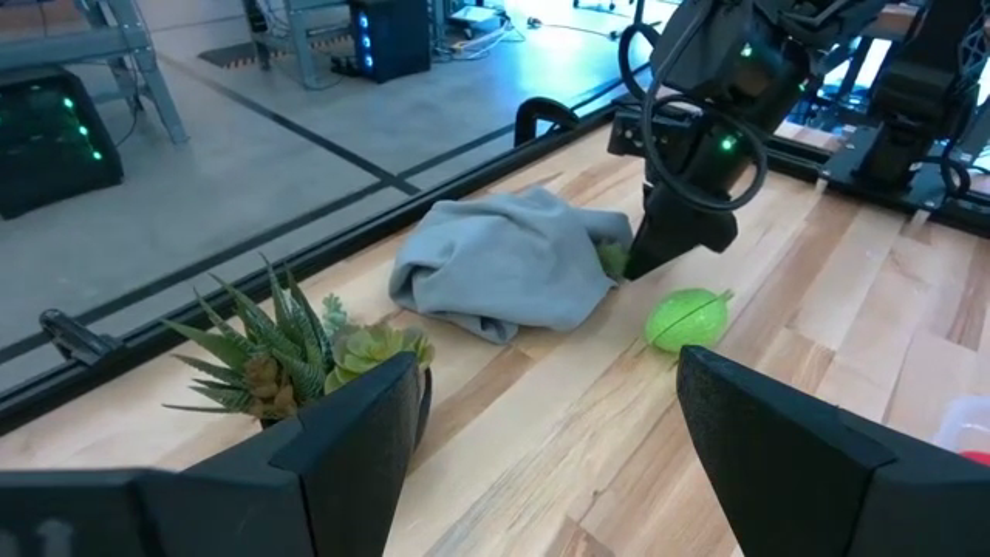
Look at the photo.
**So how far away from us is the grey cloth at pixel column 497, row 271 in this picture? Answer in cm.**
Seen from the camera, the grey cloth at pixel column 497, row 271 lies at a depth of 41.2 cm.

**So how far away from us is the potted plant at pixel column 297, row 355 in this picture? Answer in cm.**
Seen from the camera, the potted plant at pixel column 297, row 355 lies at a depth of 27.9 cm.

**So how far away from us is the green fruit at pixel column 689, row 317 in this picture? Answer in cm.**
Seen from the camera, the green fruit at pixel column 689, row 317 lies at a depth of 38.9 cm.

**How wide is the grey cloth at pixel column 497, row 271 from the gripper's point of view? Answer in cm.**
The true width of the grey cloth at pixel column 497, row 271 is 18.3 cm.

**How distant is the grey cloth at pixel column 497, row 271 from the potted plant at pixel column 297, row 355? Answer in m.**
distance from the potted plant at pixel column 297, row 355 to the grey cloth at pixel column 497, row 271 is roughly 0.180 m

